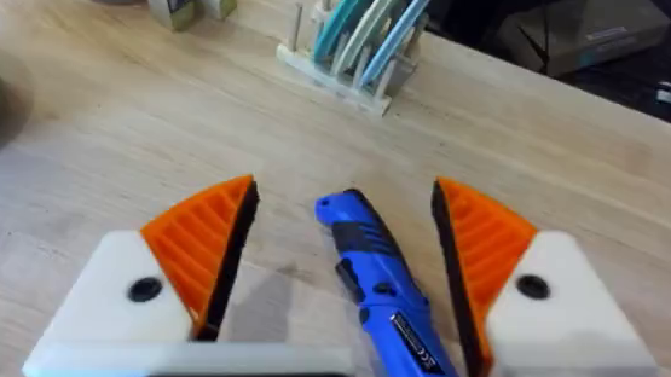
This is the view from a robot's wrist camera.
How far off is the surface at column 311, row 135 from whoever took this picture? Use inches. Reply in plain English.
In camera coordinates, the surface at column 311, row 135 has a depth of 16.8in.
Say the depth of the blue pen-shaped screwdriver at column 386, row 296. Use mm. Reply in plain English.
In camera coordinates, the blue pen-shaped screwdriver at column 386, row 296 has a depth of 334mm.
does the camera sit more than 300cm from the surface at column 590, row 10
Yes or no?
no
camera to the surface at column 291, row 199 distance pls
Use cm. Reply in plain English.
The surface at column 291, row 199 sits 39.5cm from the camera.
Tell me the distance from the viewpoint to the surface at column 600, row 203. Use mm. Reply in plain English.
The distance between the lens and the surface at column 600, row 203 is 443mm.
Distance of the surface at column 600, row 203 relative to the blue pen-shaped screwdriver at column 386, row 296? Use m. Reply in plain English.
The distance of the blue pen-shaped screwdriver at column 386, row 296 from the surface at column 600, row 203 is about 0.258m.
